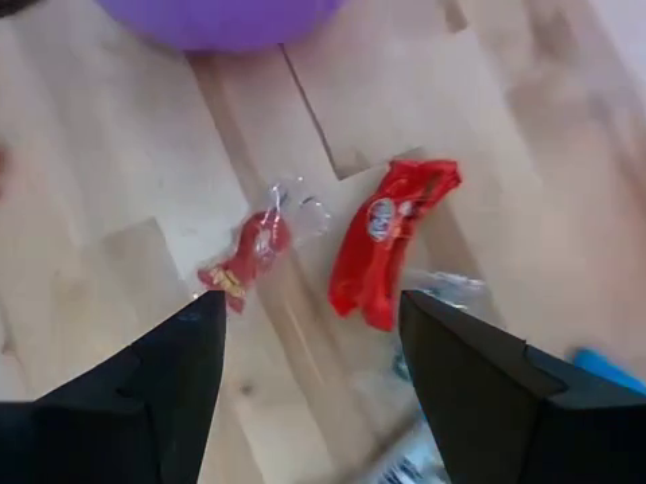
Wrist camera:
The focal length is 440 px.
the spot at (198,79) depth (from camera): 8.2 in
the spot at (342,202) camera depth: 8.2 in
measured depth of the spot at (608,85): 8.5 in
